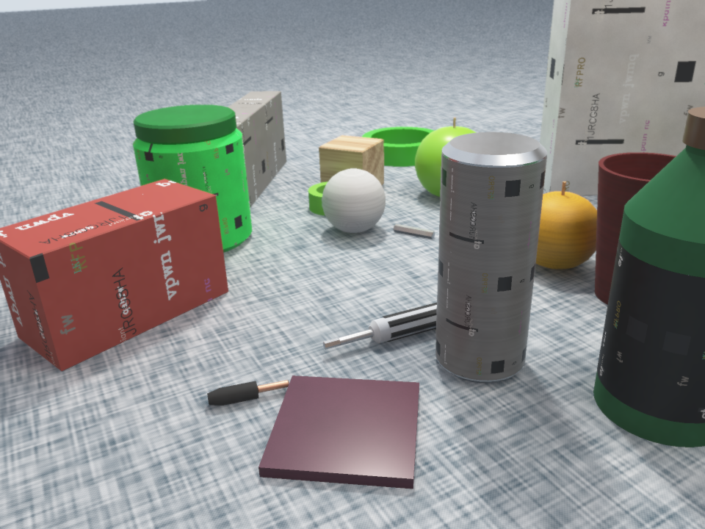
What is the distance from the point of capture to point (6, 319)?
0.441m

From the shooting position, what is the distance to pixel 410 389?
34.4cm

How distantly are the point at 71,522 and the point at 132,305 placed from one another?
0.516ft

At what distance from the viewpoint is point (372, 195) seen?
20.92 inches

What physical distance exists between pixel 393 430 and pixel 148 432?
12.9cm

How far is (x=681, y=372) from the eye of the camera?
28.9 centimetres

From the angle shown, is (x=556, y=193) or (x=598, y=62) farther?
(x=598, y=62)

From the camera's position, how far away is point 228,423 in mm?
333

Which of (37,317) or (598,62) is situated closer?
(37,317)

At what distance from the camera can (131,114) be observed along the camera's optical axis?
104.9 centimetres

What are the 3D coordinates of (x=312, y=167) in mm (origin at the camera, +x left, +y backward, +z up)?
(48, -745, 115)

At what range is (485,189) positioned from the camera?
0.304 m

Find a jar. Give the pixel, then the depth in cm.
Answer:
[198,159], 48.6 cm

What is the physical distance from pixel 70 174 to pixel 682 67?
67.1 centimetres

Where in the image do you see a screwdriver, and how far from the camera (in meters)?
[393, 326], 0.392 meters

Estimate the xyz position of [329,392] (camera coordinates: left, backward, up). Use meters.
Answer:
(0.013, -0.344, -0.071)

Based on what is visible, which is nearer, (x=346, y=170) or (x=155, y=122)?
(x=155, y=122)

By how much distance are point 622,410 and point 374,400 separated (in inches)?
4.98

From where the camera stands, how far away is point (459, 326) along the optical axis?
34.3 centimetres
